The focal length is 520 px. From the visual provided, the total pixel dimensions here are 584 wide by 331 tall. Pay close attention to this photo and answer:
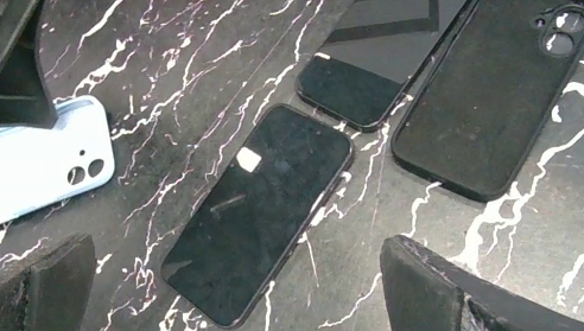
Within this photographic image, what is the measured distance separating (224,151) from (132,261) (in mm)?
101

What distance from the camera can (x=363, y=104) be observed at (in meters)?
0.349

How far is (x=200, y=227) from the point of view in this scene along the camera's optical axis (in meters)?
0.346

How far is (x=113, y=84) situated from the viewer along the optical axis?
41.6 centimetres

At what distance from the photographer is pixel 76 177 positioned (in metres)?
0.390

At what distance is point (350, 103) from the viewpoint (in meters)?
0.352

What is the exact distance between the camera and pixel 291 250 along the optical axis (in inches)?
12.84

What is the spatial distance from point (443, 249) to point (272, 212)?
0.108m

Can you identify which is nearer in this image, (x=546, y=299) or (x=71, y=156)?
(x=546, y=299)

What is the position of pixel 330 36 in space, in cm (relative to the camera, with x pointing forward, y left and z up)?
(37.7, -2.7, 9.3)

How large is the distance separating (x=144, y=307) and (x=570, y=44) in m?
0.323

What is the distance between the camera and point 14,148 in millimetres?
414

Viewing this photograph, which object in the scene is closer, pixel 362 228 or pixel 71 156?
pixel 362 228

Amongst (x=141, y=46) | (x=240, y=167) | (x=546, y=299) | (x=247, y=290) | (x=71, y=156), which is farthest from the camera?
(x=141, y=46)

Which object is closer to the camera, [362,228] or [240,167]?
[362,228]

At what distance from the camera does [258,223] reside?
33.7 cm

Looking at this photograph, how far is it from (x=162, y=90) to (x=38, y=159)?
11.6 cm

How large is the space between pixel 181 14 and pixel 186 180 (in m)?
0.151

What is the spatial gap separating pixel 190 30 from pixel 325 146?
0.160 metres

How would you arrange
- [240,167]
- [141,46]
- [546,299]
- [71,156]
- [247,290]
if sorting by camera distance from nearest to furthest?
1. [546,299]
2. [247,290]
3. [240,167]
4. [71,156]
5. [141,46]

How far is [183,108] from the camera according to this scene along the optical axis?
39.0 cm

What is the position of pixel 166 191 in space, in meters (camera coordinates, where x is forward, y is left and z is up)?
(0.366, 0.091, -0.019)

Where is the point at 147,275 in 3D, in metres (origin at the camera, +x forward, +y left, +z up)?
(0.344, 0.099, -0.075)
